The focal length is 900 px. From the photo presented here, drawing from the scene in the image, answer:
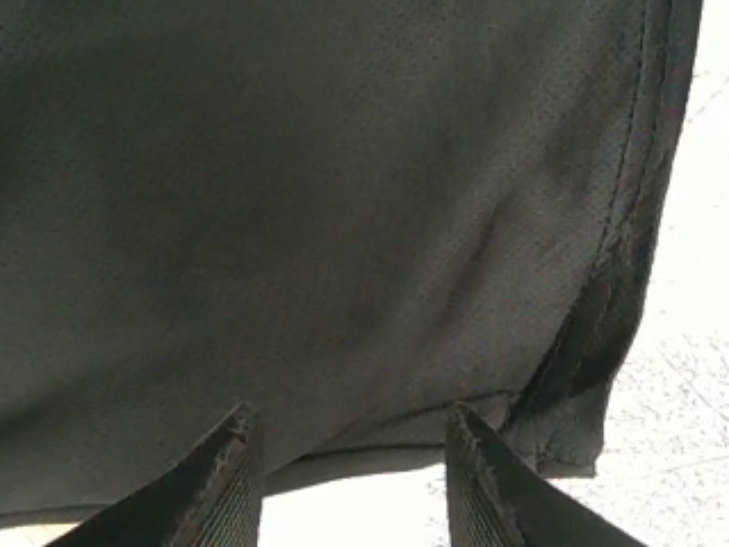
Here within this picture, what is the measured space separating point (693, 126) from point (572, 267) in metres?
0.036

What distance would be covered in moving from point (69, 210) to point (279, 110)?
0.142 ft

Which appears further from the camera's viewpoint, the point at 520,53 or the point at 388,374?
the point at 388,374

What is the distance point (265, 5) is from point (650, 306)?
104mm

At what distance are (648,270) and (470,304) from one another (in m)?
0.038

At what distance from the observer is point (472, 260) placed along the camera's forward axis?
0.602 feet

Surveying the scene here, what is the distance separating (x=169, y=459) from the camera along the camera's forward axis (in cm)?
19.5

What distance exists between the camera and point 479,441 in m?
0.122

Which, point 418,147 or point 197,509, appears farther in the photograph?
point 418,147

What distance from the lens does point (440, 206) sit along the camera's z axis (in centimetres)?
17.7

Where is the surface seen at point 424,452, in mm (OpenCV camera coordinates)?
(14, 41, 204)

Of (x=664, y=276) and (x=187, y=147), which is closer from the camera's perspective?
(x=187, y=147)

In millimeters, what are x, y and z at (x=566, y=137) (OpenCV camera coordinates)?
(39, -26, 174)

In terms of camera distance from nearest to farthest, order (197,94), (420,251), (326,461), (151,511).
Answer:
(151,511) → (197,94) → (420,251) → (326,461)

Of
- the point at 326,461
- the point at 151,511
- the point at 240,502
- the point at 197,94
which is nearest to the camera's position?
the point at 151,511

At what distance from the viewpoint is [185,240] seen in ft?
0.567

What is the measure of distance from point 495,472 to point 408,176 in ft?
0.255

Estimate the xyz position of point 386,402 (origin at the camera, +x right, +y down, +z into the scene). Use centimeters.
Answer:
(0.5, 2.8, 19.6)

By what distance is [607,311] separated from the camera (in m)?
0.188

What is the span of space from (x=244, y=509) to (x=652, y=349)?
114 mm

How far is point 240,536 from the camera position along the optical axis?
11.8 cm

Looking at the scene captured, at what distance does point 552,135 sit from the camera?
0.174 meters

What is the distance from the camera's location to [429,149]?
171 millimetres
